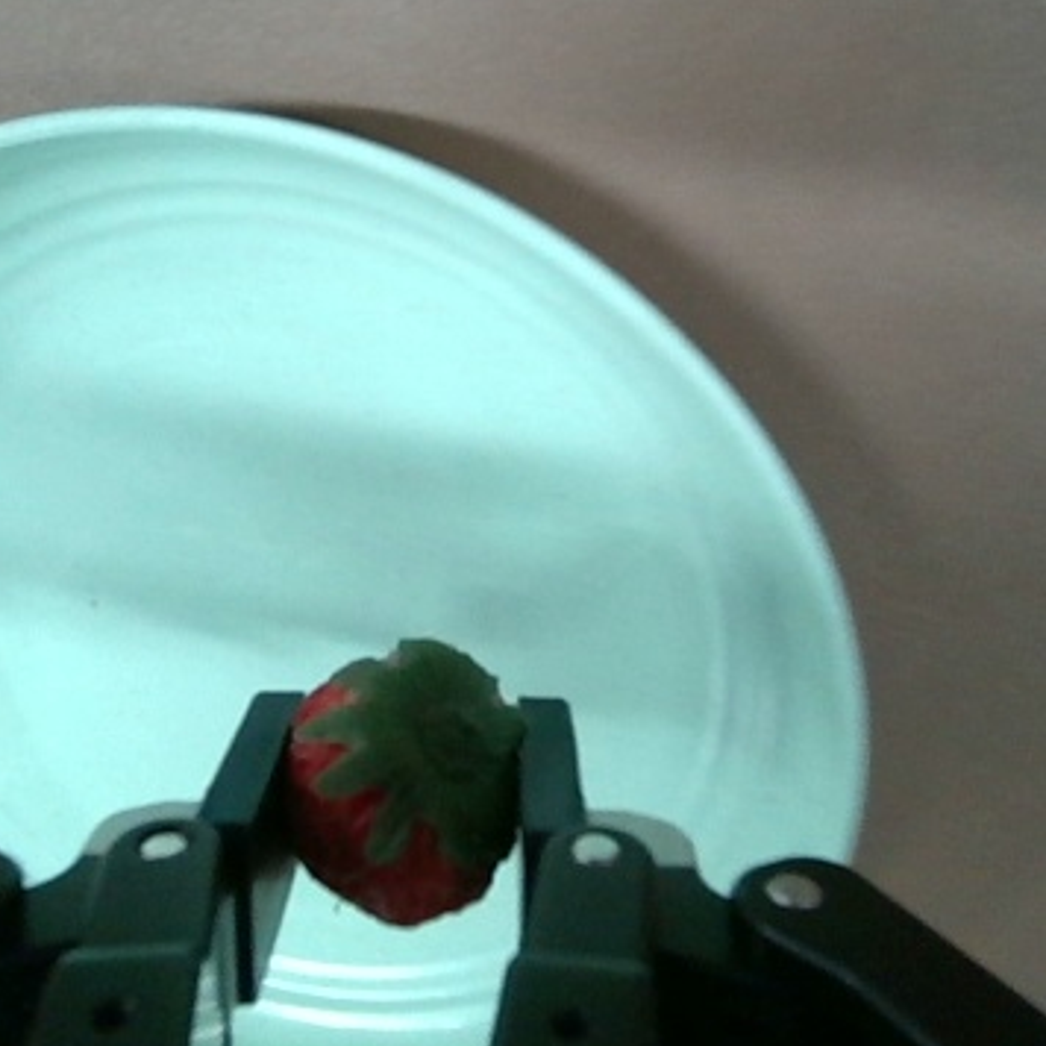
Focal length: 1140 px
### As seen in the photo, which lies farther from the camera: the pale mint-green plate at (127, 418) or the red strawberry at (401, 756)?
The pale mint-green plate

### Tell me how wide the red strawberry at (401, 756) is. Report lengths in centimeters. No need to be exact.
3 cm

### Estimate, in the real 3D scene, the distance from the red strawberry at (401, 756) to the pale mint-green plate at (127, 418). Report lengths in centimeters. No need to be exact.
9 cm

